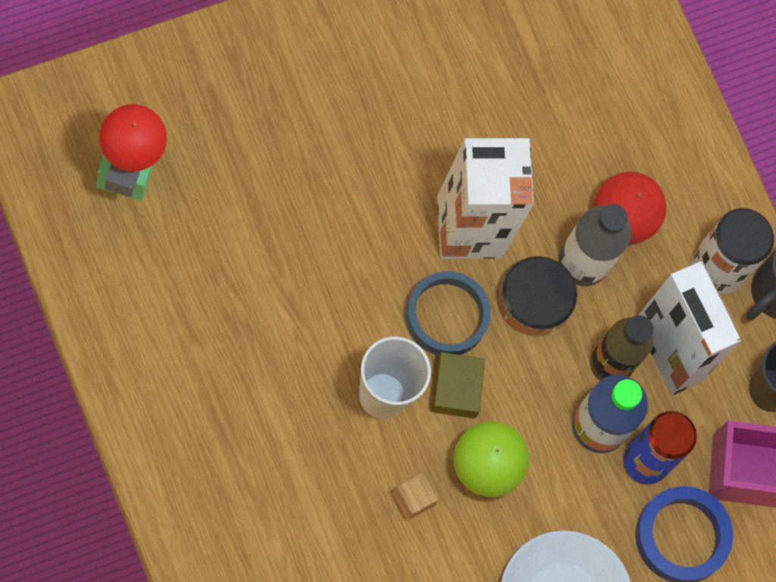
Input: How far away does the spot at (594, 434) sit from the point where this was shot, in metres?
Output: The spot at (594, 434) sits about 3.02m away.
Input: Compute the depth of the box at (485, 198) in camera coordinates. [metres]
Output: 2.94m from the camera.
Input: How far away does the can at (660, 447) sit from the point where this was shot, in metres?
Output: Around 2.95m.
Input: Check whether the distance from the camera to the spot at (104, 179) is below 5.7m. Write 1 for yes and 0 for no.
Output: 1
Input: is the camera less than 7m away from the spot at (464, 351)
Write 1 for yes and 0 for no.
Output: 1
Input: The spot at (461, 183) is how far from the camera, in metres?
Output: Maybe 2.98m.
